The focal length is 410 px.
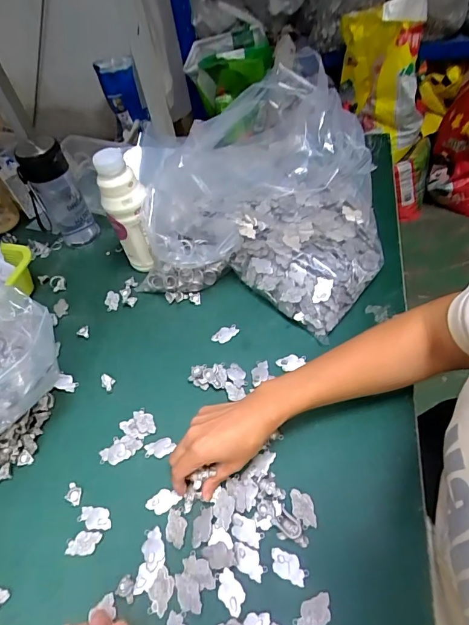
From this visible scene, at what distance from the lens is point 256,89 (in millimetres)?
603

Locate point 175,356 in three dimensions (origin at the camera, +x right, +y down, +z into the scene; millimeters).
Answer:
(-82, 61, 565)

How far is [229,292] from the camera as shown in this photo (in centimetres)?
62.3

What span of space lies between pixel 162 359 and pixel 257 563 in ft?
0.91

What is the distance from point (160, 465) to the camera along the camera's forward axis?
1.531 ft

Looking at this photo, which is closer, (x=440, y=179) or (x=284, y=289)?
(x=284, y=289)

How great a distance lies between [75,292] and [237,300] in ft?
0.89

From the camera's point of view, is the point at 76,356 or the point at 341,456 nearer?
the point at 341,456

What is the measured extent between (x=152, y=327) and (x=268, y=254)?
20.5 centimetres

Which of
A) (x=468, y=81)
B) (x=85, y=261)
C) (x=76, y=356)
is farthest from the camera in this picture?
(x=468, y=81)

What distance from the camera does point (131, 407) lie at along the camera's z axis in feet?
1.70

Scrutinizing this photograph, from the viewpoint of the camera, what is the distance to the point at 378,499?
0.41 metres

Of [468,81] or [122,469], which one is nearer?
[122,469]

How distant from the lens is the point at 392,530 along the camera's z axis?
1.291 feet

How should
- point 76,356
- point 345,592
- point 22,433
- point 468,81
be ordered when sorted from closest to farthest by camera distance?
point 345,592
point 22,433
point 76,356
point 468,81

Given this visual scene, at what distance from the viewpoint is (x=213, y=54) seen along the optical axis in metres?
1.70

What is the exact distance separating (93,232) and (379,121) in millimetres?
1251

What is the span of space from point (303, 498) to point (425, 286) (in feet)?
4.17

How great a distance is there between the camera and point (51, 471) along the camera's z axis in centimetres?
47.8

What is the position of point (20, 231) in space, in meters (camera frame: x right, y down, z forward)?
(-0.424, -0.161, 0.805)

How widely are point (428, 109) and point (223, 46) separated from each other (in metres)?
0.90

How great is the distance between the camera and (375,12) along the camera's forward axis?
4.488ft

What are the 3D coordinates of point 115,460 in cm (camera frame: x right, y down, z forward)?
(-14.0, 17.4, 47.6)
